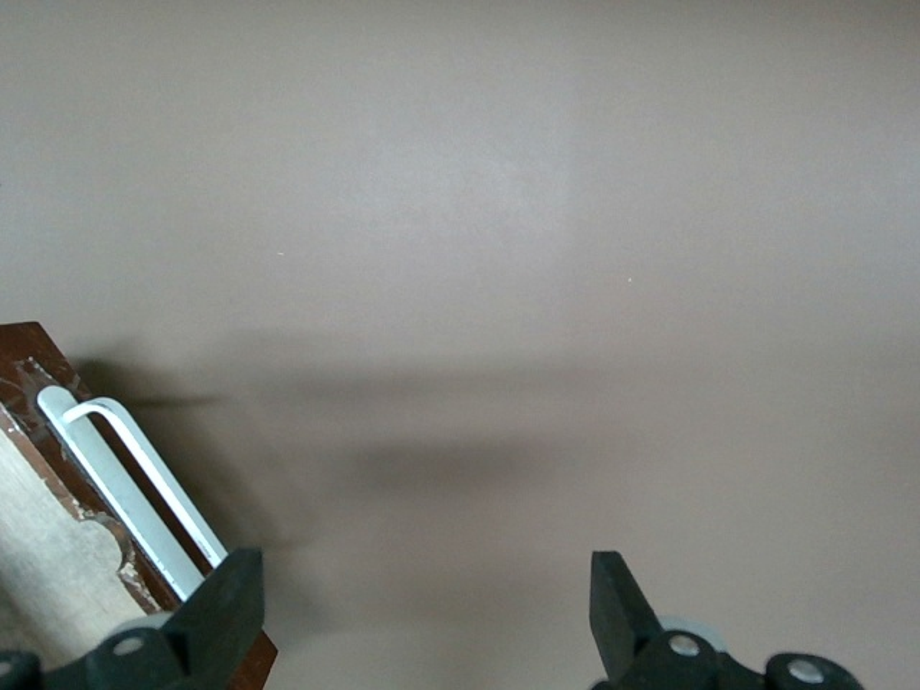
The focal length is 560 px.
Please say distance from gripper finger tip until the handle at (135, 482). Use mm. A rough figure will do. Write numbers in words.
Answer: Three hundred twenty-one millimetres
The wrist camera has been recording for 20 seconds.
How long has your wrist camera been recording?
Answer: It has been recording for 20 seconds.
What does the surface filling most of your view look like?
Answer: It is a plain, smooth, greyish-beige surface with soft shadows and a faint sheen.
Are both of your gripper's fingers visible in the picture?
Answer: Yes, both fingers can be seen along the bottom edge.
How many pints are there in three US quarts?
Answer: Six pints
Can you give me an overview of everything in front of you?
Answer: Most of the view is a plain greyish-beige surface with blurry shadows across it. At the lower left is a worn dark brown wooden piece with a silvery metal handle and a pale panel beside it. My two black gripper fingers reach in from the bottom edge.
